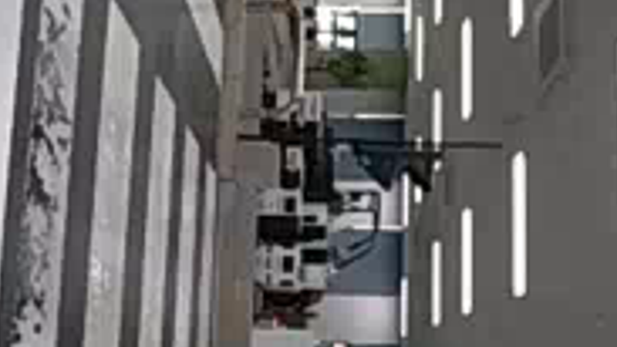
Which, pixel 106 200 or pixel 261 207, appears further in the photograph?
pixel 261 207

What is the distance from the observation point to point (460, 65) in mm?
9796

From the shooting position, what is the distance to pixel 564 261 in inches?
213.26

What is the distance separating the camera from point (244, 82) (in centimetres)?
756.6

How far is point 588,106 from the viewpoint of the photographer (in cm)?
513.3

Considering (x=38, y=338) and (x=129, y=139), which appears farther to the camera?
(x=129, y=139)

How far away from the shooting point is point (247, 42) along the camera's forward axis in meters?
7.556

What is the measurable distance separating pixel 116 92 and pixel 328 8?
11.386m

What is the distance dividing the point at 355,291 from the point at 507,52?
7.614m

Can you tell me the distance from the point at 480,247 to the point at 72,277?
596.7 centimetres

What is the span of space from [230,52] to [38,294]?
4.770 metres

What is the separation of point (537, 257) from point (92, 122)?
4.092 meters

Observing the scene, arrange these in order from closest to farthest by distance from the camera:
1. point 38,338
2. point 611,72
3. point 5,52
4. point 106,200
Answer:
1. point 5,52
2. point 38,338
3. point 106,200
4. point 611,72

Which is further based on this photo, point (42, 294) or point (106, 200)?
point (106, 200)

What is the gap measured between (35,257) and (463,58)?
788.0cm

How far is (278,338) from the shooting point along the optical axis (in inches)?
341.64

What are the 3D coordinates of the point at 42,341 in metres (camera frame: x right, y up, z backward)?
(-0.972, -0.612, -2.529)

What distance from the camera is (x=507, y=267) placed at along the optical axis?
275.49 inches

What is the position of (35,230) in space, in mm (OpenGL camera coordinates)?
(-971, -200, -2501)

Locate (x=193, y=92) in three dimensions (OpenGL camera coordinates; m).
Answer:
(-0.876, 0.600, -5.540)

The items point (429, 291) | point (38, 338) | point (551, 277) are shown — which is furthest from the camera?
point (429, 291)

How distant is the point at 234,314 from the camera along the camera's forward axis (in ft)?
23.651

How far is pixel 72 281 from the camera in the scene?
2865mm
